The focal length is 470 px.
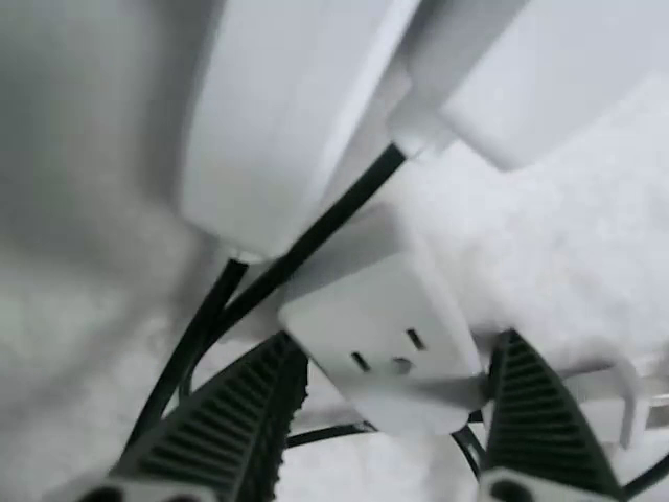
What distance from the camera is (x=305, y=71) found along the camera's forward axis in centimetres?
5.1

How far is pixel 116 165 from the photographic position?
0.091 m

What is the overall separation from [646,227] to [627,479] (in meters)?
0.090

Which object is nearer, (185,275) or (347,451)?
(185,275)

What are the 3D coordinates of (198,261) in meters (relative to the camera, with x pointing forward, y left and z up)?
(0.103, 0.030, -0.003)

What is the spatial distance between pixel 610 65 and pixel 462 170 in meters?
0.038

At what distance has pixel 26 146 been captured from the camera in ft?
0.294

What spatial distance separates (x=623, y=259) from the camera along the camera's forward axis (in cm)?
9.9

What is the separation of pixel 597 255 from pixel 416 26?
60 mm

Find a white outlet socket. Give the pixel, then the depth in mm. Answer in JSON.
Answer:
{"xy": [355, 303], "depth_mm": 85}

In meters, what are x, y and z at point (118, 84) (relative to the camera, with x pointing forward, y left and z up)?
(0.083, 0.038, 0.029)

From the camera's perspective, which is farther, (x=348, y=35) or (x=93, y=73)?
(x=93, y=73)

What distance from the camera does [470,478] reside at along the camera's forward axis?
0.143 m

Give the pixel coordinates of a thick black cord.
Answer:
(315, 235)

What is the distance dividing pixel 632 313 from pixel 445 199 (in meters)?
0.053

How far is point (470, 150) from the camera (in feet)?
0.286

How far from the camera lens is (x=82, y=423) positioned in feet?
0.436

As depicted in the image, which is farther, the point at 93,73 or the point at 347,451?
the point at 347,451

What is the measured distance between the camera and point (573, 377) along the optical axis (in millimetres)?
118
